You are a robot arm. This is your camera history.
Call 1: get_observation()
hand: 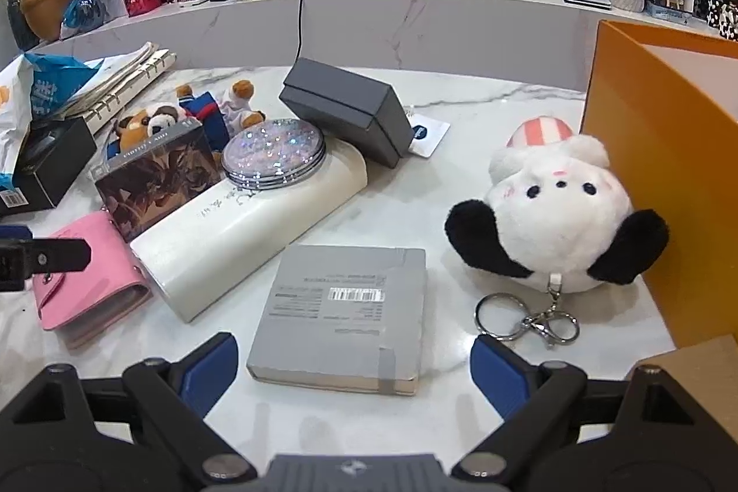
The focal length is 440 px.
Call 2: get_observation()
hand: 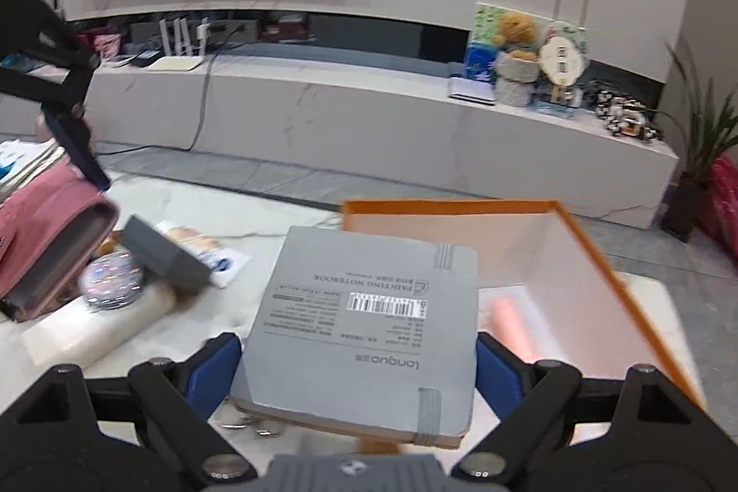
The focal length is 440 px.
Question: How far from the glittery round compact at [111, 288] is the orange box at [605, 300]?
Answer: Approx. 17.2 in

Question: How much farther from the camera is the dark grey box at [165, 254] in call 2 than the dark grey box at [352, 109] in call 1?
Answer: 4.1 in

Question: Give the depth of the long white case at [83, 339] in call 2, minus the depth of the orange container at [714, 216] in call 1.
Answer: 6.9 in

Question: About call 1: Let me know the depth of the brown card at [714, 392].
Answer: Approx. 4.8 in

